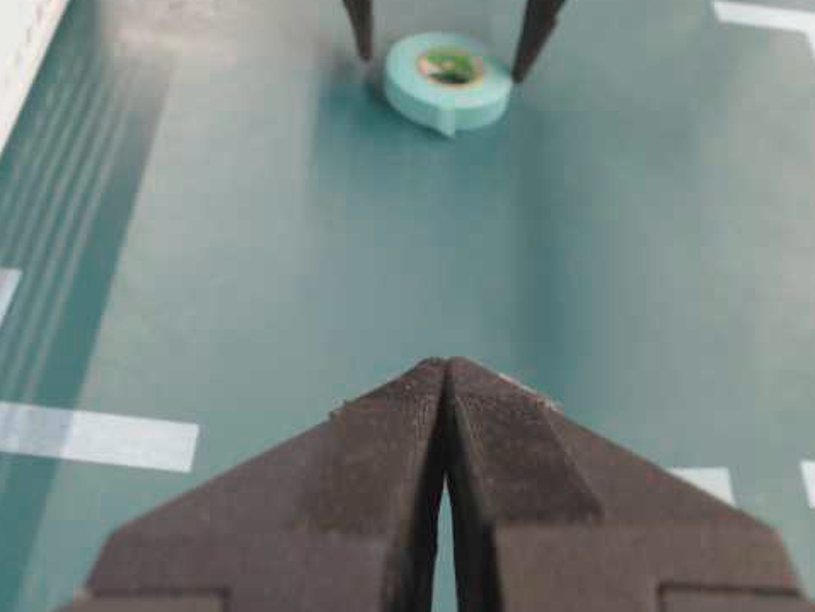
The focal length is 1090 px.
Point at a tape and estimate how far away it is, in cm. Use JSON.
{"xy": [445, 82], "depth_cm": 46.2}
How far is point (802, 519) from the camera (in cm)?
34.1
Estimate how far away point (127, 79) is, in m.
0.440
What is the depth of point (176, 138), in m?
0.420
